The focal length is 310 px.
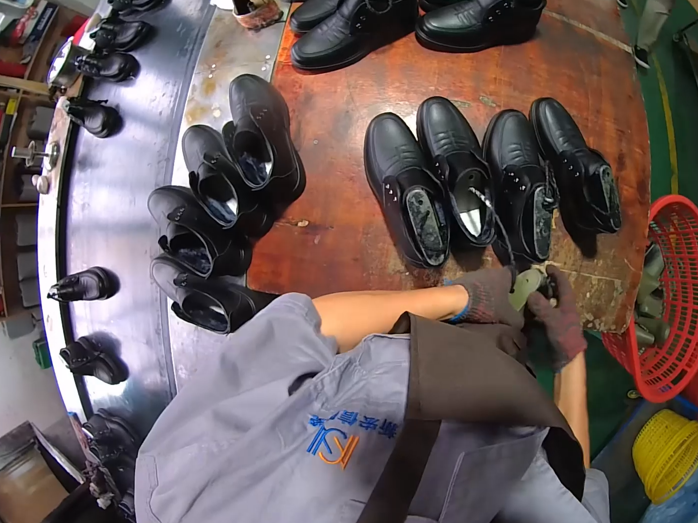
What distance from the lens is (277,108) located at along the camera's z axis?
0.52 metres

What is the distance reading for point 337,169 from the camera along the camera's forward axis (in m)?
0.57

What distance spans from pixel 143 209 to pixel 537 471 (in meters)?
0.93

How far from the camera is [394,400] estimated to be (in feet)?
0.69

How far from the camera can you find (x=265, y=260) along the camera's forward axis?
2.021ft

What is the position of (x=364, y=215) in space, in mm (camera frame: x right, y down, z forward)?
(29, -86, 574)

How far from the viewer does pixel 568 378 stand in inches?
13.24

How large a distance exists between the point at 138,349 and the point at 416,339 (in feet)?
2.92

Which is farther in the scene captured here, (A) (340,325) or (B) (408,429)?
(A) (340,325)

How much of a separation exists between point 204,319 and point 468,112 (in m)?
0.66

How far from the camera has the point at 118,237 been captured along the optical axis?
2.394ft

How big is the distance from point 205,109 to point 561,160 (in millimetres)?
759

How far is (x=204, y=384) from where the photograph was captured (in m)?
0.20

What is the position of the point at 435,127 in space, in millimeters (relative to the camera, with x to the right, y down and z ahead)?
(149, -237, 490)

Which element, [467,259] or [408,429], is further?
[467,259]

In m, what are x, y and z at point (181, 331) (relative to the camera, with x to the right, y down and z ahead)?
(-0.417, 0.170, 0.671)

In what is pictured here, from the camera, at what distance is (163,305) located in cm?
72.1

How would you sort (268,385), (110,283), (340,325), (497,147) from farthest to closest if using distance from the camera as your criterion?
(110,283)
(497,147)
(340,325)
(268,385)

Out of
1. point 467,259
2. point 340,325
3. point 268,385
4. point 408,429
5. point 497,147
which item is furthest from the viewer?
point 467,259

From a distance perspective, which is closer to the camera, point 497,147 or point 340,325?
point 340,325

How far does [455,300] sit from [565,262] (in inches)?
14.07

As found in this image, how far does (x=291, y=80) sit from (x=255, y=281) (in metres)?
0.43

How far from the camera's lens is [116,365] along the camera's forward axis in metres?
0.79
